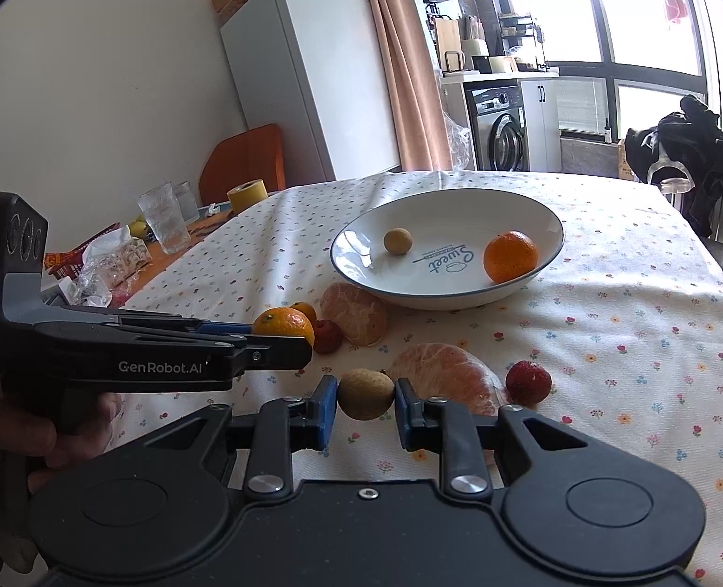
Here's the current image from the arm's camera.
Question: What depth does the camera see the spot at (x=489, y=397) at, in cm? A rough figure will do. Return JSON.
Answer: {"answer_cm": 17}

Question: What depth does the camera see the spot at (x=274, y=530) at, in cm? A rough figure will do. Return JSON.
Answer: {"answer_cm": 4}

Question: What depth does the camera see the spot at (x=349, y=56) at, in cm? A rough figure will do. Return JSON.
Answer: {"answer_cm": 103}

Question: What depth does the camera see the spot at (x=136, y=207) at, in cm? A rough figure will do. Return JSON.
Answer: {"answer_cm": 117}

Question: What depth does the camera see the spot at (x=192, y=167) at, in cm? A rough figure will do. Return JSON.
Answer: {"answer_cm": 130}

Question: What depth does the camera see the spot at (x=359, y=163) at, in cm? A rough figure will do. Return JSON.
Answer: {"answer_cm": 120}

